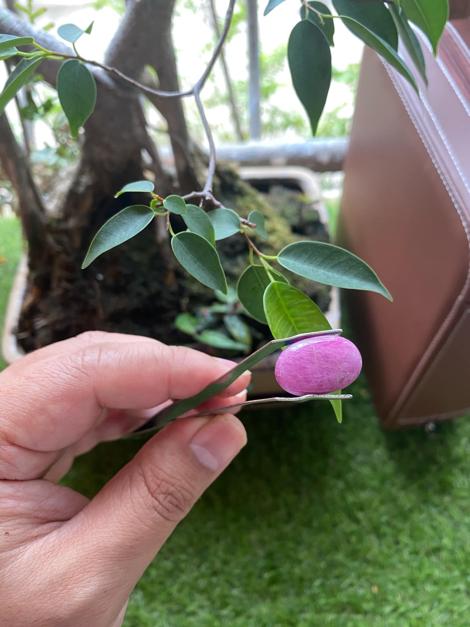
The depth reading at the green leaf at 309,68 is 0.211 metres.
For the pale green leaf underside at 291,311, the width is 0.024 metres.
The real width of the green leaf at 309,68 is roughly 0.015 metres.
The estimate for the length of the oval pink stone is 0.026 metres.
